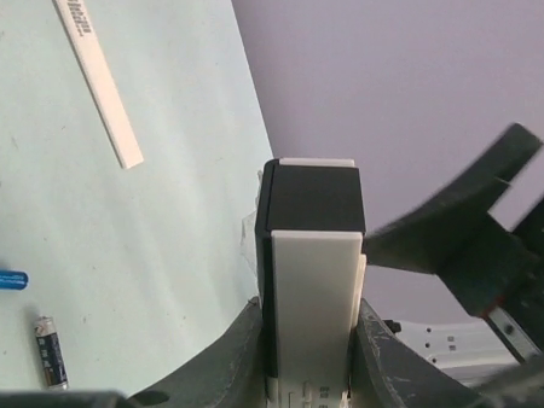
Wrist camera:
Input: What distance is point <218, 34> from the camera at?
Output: About 64.6 cm
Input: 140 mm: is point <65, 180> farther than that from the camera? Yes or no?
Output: Yes
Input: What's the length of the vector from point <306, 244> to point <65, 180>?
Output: About 26.7 cm
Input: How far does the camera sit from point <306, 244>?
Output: About 9.5 cm
